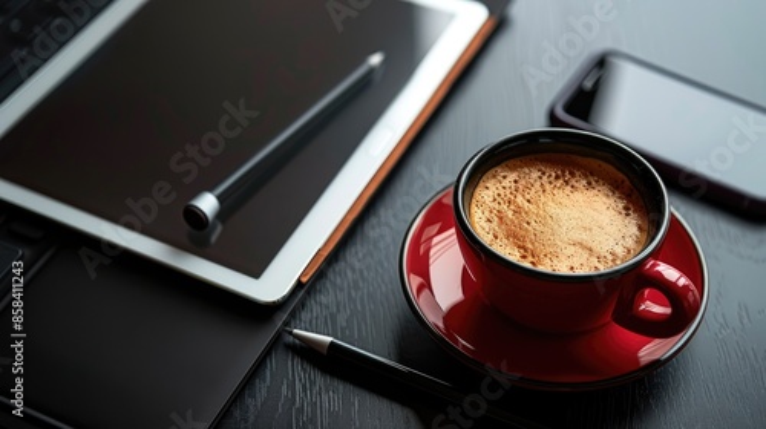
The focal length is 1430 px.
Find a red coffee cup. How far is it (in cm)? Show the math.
Location: (576, 288)
Edges: (460, 172), (687, 325)
Size in pixels = √((687 - 460)² + (325 - 172)²) = 274 px
True size ≈ 12.1 cm
Depth = focal length × true size / size in pixels = 1430 × 12.1 / 274 = 63.1 cm
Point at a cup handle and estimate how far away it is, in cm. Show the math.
Location: (657, 316)
Edges: (613, 319), (696, 288)
Size in pixels = √((696 - 613)² + (319 - 288)²) = 89 px
True size ≈ 3.9 cm
Depth = focal length × true size / size in pixels = 1430 × 3.9 / 89 = 62.7 cm
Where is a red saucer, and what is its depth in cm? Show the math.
Location: (515, 340)
Edges: (405, 285), (680, 350)
Size in pixels = √((680 - 405)² + (350 - 285)²) = 283 px
True size ≈ 12.9 cm
Depth = focal length × true size / size in pixels = 1430 × 12.9 / 283 = 65.2 cm
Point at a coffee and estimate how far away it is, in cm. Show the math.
Location: (559, 213)
Edges: (471, 199), (647, 225)
Size in pixels = √((647 - 471)² + (225 - 199)²) = 178 px
True size ≈ 8.2 cm
Depth = focal length × true size / size in pixels = 1430 × 8.2 / 178 = 65.9 cm
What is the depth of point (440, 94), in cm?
78.6
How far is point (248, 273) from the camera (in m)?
0.695
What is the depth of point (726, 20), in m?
0.835
